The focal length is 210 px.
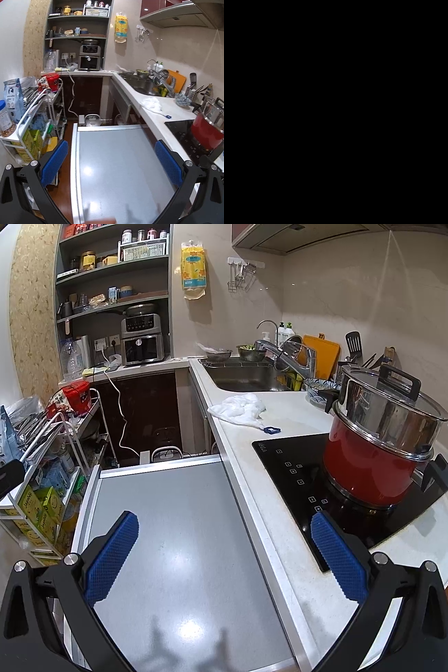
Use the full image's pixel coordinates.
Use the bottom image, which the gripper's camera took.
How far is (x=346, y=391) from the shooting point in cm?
27.7

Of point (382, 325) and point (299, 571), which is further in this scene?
point (382, 325)

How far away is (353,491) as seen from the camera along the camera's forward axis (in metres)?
0.286

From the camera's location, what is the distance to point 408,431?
20.0cm

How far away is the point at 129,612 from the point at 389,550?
16.72 inches

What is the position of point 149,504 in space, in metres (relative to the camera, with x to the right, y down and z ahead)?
(-0.170, 0.127, 0.450)

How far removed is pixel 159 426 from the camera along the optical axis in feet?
4.789

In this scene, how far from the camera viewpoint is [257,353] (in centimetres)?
111.3

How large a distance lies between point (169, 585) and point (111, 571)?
11.65 inches

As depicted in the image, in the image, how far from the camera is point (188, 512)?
0.437 metres

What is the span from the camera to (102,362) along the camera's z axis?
122.4cm

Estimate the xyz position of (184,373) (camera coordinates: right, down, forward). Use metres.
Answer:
(-0.249, -0.469, 1.266)

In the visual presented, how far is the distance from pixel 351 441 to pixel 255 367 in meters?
0.996

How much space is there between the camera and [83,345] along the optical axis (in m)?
1.047

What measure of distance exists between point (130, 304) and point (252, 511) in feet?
4.333

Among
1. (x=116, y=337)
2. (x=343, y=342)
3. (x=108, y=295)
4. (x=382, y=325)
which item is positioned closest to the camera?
(x=382, y=325)

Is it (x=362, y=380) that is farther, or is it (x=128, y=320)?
(x=128, y=320)
